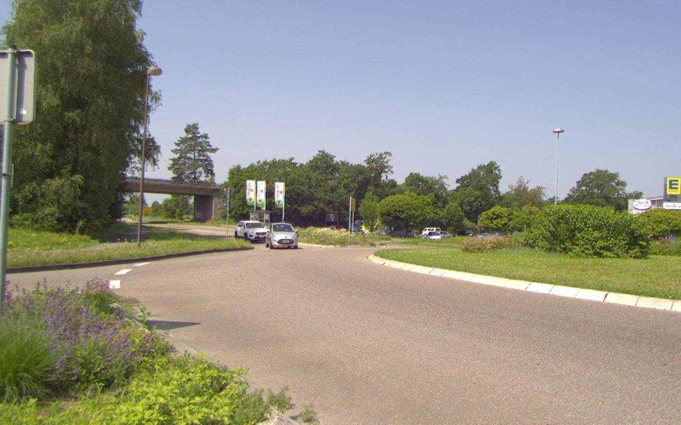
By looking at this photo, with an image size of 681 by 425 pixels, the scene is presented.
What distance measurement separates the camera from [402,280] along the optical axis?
1075 cm

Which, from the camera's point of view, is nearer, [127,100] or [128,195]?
[127,100]

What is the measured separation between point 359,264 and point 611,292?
668 cm

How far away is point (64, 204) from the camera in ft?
92.4

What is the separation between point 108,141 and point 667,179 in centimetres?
6009

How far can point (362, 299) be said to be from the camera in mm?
8532

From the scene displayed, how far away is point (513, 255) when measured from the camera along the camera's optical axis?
1554 centimetres

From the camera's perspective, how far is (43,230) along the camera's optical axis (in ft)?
82.4

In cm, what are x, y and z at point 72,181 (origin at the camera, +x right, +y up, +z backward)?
(-1511, 169, -2783)

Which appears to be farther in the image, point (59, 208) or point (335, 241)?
point (335, 241)

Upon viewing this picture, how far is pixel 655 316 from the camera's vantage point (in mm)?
7422

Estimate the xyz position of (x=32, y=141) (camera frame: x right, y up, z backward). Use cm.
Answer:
(-2078, 462, -3328)

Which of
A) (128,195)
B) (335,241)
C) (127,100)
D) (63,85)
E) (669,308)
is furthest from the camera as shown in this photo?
(128,195)

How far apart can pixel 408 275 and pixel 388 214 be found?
44901 mm

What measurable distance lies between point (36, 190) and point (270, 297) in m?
25.3

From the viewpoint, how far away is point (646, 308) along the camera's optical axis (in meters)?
7.91

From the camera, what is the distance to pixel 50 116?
2791 cm

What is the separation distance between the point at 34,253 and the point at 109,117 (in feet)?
69.9

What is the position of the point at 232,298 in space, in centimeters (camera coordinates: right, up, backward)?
(-185, -141, -846)

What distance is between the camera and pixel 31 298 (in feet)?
20.5

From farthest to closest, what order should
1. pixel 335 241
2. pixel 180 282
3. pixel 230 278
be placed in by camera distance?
1. pixel 335 241
2. pixel 230 278
3. pixel 180 282

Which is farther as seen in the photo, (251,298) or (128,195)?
(128,195)

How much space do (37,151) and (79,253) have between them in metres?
16.3
